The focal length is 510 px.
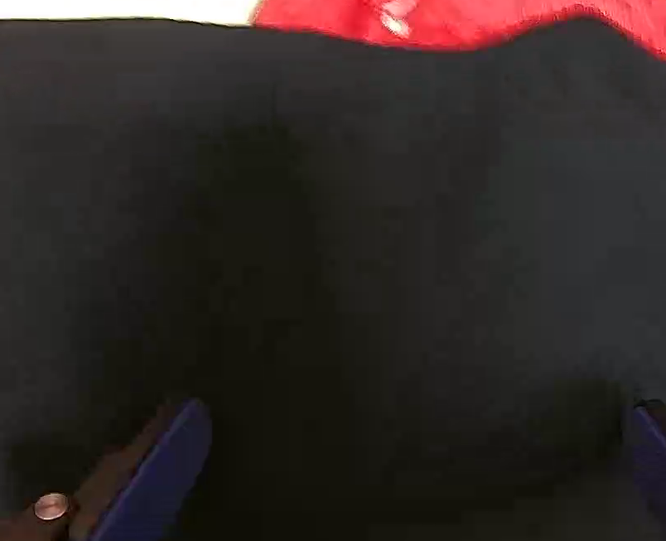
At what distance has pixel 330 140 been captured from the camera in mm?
143

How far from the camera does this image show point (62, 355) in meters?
0.125

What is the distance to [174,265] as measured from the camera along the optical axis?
0.133 m

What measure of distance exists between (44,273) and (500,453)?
0.134m

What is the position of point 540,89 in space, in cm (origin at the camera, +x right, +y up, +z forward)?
(6.4, 5.7, 14.3)

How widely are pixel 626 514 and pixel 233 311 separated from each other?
0.388 ft

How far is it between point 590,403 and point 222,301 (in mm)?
101

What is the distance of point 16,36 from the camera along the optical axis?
0.157m

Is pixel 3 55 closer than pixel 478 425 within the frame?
No

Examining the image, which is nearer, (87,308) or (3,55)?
(87,308)

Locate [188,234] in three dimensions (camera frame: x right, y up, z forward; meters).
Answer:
(-0.040, 0.009, 0.135)

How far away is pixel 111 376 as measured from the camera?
12.4 centimetres

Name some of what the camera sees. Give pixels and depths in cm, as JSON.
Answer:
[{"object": "black pants", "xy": [376, 220], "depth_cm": 13.7}]

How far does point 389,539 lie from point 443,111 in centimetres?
12.1

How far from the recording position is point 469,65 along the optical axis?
0.489 feet

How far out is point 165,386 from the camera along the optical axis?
0.124 m

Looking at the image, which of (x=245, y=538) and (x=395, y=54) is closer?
(x=245, y=538)

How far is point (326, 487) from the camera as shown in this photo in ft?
0.389
